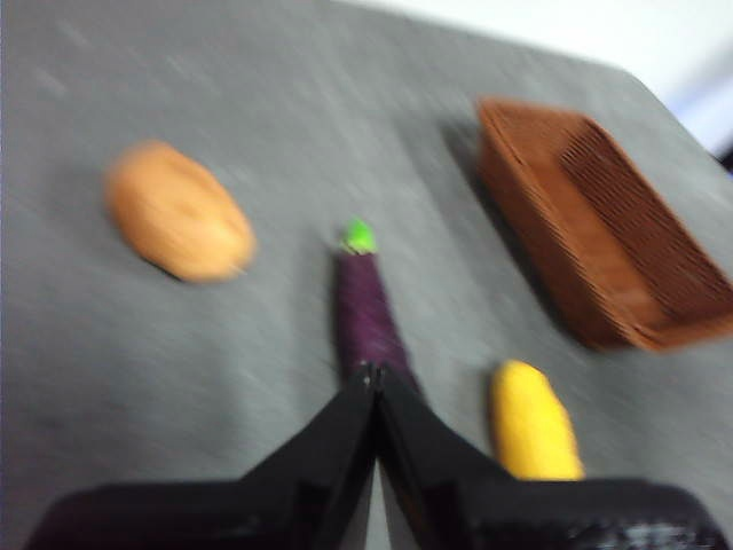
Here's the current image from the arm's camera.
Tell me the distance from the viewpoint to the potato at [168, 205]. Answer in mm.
288 millimeters, roughly.
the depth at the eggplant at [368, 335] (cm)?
Depth: 31.4 centimeters.
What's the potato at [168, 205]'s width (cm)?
I'd say 6.1 centimeters.
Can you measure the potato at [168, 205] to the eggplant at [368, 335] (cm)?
It comes to 13.5 centimeters.
